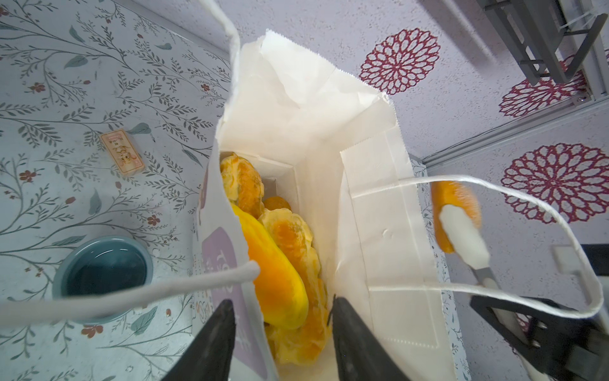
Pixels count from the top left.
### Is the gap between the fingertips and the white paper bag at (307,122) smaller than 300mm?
Yes

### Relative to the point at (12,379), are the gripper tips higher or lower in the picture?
Higher

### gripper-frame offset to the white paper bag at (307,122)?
Right: 22mm, up: 50mm and forward: 144mm

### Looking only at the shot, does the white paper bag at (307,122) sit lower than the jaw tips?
No

